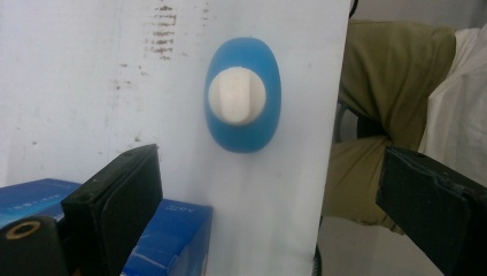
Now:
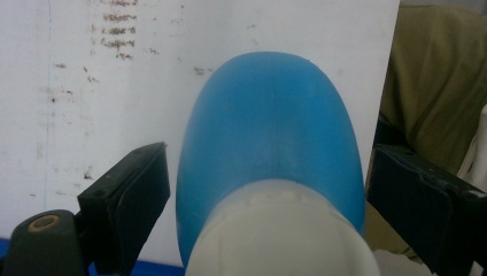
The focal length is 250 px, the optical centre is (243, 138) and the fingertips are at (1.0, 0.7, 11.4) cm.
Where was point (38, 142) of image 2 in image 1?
[106, 116]
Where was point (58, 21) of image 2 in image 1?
[124, 37]
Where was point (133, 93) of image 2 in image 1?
[170, 82]
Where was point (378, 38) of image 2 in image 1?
[335, 42]
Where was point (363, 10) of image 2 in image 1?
[324, 24]
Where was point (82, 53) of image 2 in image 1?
[138, 57]
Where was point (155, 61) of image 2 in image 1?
[185, 61]
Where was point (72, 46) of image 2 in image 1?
[132, 52]
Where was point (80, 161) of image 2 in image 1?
[133, 129]
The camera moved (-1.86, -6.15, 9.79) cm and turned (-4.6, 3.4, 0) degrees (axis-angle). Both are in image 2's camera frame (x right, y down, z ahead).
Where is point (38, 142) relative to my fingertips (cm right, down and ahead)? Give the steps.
Match in image 1: (106, 116)
Lens distortion: small
Corrected for the turn = (106, 116) rotated by (4.6, -3.4, 0) degrees = (84, 94)
Parallax in y = 94 - 142 = -48 px
Pixels from centre = 94 - 138 = -44 px
Depth = (focal length * move down - pixels from centre * move ahead) / parallax = (250 * (-6.15) - (-44) * 9.79) / (-48) = (-1537.5 - (-430.76)) / (-48) = -1106.74 / (-48) = 23.1 cm
Right of the camera ≈ -19.2 cm
Down from the camera ≈ 0.3 cm
From the fingertips = (right, down, depth) - fingertips = (-19.2, 0.3, 23.1) - (1.0, 0.7, 11.4) = (-20.2, -0.4, 11.7) cm
Between the fingers? no
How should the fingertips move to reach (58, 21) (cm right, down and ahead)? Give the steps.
Match in image 1: (124, 37)
Lens distortion: small
Corrected for the turn = (124, 37) rotated by (4.6, -3.4, 0) degrees = (100, 9)
Parallax in x = 100 - 58 = 42 px
Pixels from centre = 100 - 243 = -143 px
Depth = (focal length * move right - pixels from centre * move ahead) / parallax = (250 * (-1.86) - (-143) * 9.79) / 42 = (-465 - (-1399.97)) / 42 = 934.97 / 42 = 22.3 cm
Right of the camera ≈ -16.8 cm
Down from the camera ≈ -10.5 cm
From the fingertips = (right, down, depth) - fingertips = (-16.8, -10.5, 22.3) - (1.0, 0.7, 11.4) = (-17.8, -11.2, 10.9) cm
Between the fingers? no
